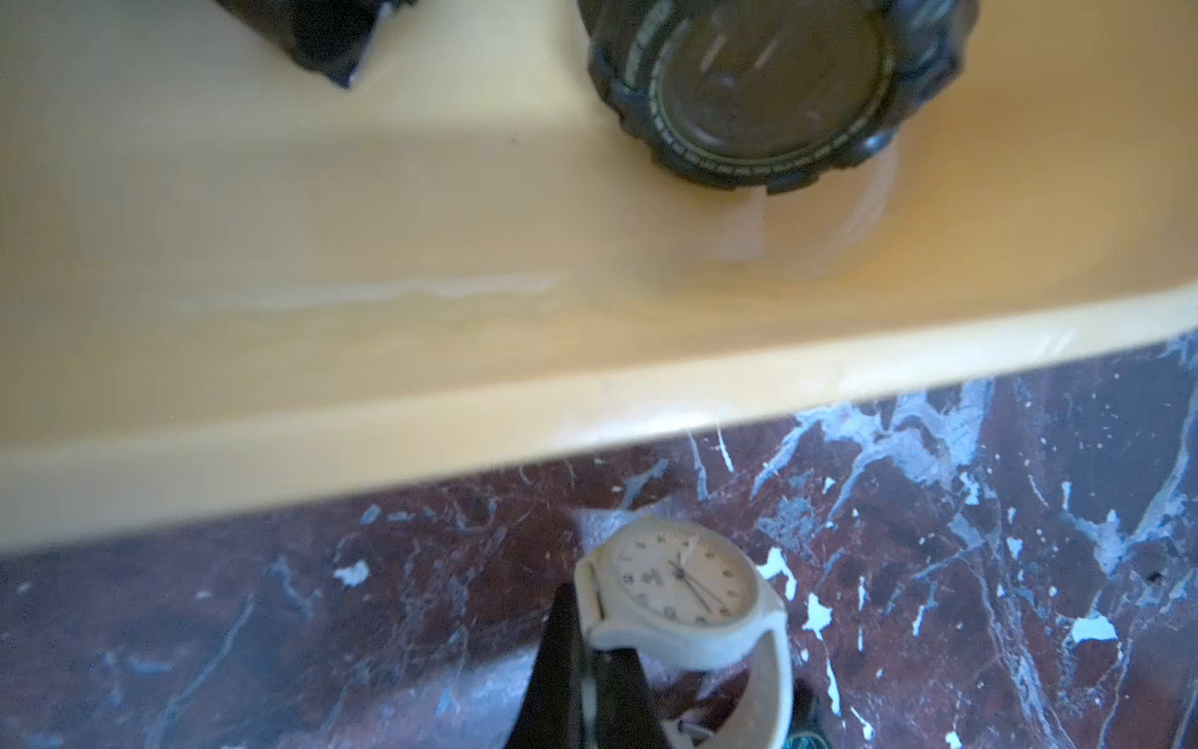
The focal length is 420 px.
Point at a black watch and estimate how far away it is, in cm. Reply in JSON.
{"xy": [763, 92], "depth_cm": 7.3}
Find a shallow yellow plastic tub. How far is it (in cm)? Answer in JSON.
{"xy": [326, 289], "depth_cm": 8.0}
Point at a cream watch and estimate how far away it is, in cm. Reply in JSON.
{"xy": [721, 617], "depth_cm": 7.2}
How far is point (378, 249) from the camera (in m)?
0.082
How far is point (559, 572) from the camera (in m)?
0.103
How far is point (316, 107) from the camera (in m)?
0.078
